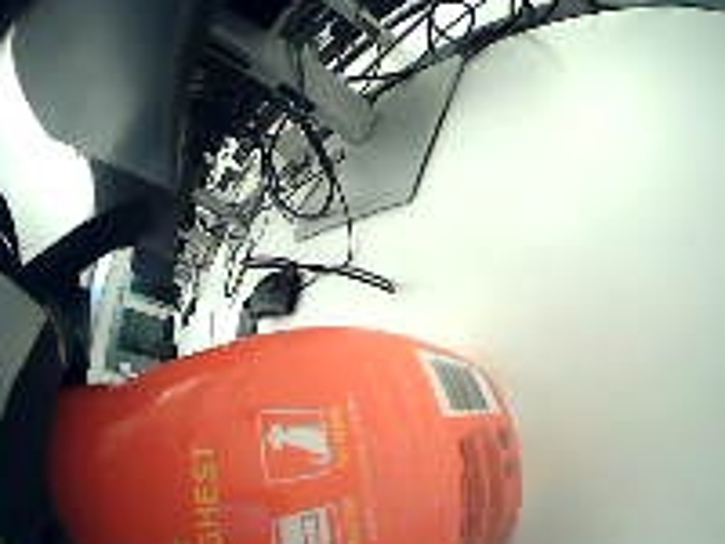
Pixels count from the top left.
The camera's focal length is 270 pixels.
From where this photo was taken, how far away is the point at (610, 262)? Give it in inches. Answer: 3.6
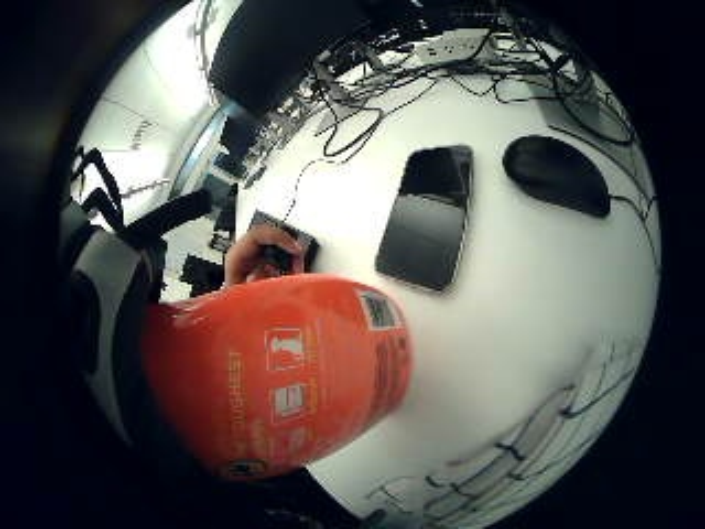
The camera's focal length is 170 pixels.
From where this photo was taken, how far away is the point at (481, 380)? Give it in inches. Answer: 3.4
